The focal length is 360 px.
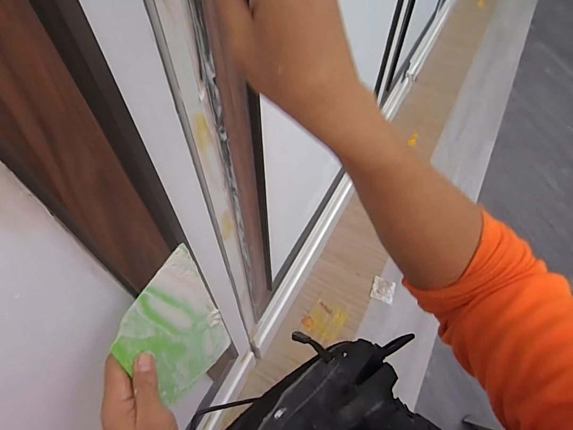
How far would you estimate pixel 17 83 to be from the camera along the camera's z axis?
0.229 meters

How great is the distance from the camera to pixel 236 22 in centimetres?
21.9

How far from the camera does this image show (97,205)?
0.334m

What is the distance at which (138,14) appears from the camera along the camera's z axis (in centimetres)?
28.5

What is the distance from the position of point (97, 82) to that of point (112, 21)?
1.81 inches

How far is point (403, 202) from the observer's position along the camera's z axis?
0.274 meters

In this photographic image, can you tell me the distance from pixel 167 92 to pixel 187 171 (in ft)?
0.364

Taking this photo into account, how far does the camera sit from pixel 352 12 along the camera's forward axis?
3.739ft

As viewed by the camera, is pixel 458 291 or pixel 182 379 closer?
pixel 458 291

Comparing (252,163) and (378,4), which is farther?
(378,4)

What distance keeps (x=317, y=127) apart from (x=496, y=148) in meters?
2.218

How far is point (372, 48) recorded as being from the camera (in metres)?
1.200

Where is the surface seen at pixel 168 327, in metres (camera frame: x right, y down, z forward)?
(-0.135, 0.128, 0.404)

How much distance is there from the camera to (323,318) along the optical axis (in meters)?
1.532

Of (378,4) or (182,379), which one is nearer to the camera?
(182,379)

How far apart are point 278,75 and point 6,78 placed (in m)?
0.170

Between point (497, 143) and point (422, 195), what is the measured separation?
217.4 cm

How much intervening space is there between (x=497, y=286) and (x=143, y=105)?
0.342 m

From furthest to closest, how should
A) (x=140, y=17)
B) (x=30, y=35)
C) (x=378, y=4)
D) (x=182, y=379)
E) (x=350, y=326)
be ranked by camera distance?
(x=350, y=326), (x=378, y=4), (x=182, y=379), (x=140, y=17), (x=30, y=35)

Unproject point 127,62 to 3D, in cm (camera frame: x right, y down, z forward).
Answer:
(-12.9, -12.4, 28.9)

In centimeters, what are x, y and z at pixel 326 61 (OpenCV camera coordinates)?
(2.4, -9.3, 21.7)

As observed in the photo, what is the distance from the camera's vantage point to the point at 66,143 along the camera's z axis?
0.278 m

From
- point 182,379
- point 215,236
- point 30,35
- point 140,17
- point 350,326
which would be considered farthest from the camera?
point 350,326
